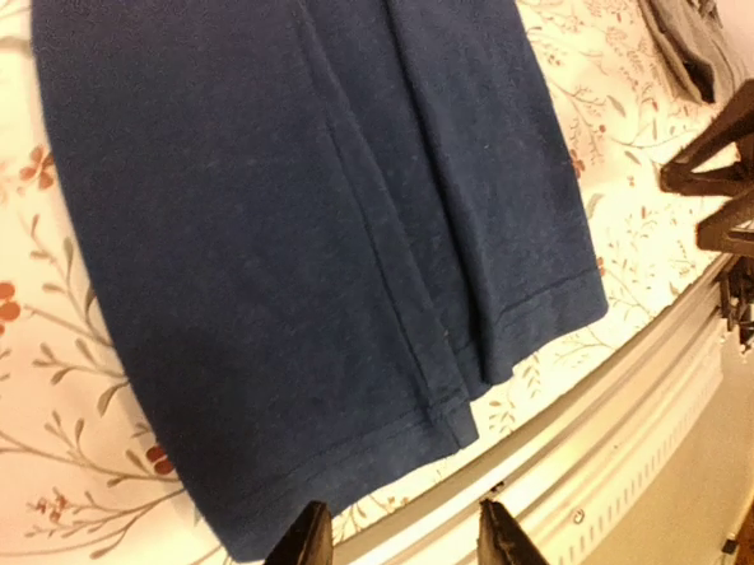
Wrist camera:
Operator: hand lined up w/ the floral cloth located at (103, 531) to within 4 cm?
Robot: no
